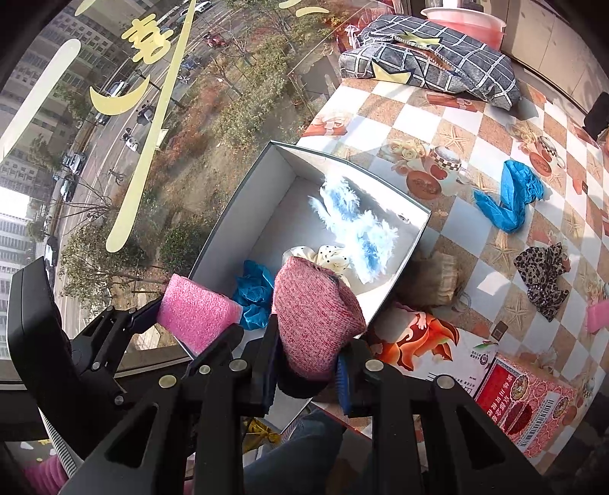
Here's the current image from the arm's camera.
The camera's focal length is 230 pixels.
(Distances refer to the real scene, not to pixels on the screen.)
Input: The spot at (230,385) from the spot at (302,151), distance?
Output: 9.6 inches.
Input: I need the actual distance from the spot at (267,303) to the spot at (269,347), not the on-screen one.
Output: 8.5 inches.
Input: More than 20 inches between the camera and the spot at (455,324)?
Output: Nope.
Input: How far away from the viewer does the spot at (267,303) sit?
Output: 11.9 inches.
Input: Depth reading at the spot at (302,151)?
Output: 9.7 inches.
Input: In this photo, does the spot at (269,347) lie less than 7 inches from the point the shot was taken from?
Output: Yep.
